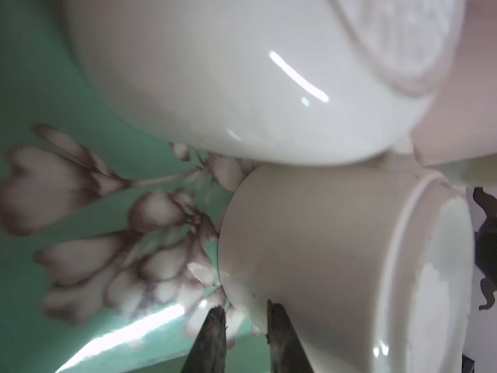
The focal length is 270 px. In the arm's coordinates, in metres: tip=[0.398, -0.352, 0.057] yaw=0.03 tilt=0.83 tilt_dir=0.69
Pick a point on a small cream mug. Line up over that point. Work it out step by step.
Small cream mug: pixel (347, 274)
Going straight down, the gripper lands at: (191, 290)
Error right in the image ≈ 0.013 m
Error up in the image ≈ 0.022 m
Image right, in the arm's axes = (cos(yaw), sin(yaw)) = (cos(0.03), sin(0.03)) = (1.000, 0.030)
Image up, in the arm's axes = (-sin(yaw), cos(yaw)) = (-0.030, 1.000)
Move = error right · image right + error up · image up = 0.013 · (1.000, 0.030) + 0.022 · (-0.030, 1.000) = (0.012, 0.022) m
Goal = tip + move = (0.398, -0.352) + (0.012, 0.022) = (0.410, -0.330) m
Length of the move = √(0.012² + 0.022²) = 0.025 m
Lined up before the move (within 0.02 m)? 0.025 ≥ 0.02, so no
